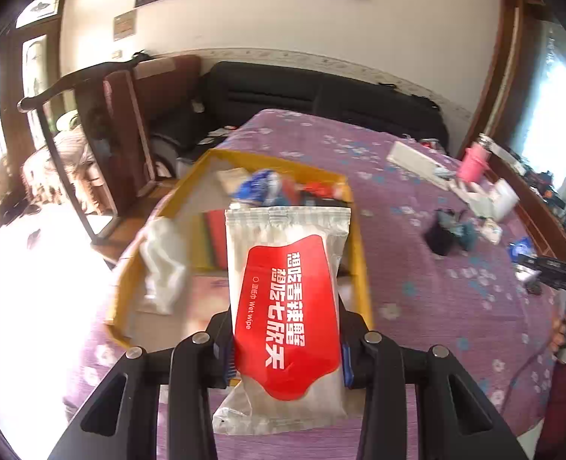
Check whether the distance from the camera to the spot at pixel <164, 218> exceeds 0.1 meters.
Yes
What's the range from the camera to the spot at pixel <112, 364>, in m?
Roughly 0.140 meters
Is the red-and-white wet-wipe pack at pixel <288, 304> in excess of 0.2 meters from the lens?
No
